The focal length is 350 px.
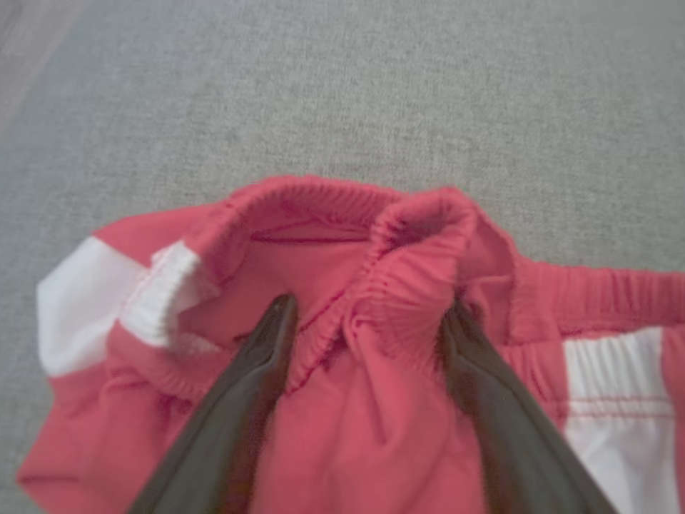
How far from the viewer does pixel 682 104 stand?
0.127m

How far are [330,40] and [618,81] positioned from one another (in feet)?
0.395

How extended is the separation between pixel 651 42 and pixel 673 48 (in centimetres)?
1.0

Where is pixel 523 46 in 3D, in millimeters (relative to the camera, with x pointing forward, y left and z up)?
(138, -76, 89)

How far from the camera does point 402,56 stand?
0.140 metres

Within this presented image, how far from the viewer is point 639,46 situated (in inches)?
5.32

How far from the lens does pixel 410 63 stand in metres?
0.138

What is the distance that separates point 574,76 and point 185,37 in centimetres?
16.5

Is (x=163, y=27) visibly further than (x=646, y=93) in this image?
Yes

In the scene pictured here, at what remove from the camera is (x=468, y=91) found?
13.3 cm

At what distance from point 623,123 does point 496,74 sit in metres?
0.052

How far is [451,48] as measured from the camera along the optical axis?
13.9cm

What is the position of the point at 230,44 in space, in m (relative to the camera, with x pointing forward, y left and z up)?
(0.147, 0.048, 0.090)

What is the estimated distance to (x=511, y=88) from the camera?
13.2 centimetres

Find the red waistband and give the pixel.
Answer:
(406, 258)

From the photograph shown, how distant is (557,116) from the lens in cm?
12.7
